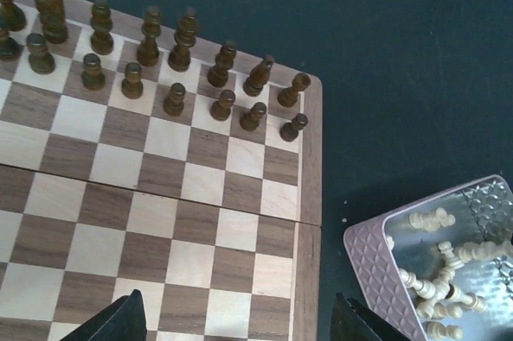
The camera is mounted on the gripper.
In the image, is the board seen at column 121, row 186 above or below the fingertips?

The board seen at column 121, row 186 appears above the fingertips in the image.

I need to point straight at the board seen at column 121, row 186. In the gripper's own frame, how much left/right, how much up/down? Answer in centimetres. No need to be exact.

You'd move 8 centimetres left and 2 centimetres down.

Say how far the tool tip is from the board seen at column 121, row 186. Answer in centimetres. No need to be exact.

approx 16 centimetres

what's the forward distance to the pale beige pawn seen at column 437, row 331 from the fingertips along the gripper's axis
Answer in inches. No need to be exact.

About 6 inches, forward only.

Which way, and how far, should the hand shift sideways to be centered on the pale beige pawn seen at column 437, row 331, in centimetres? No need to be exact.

Approximately 17 centimetres right.

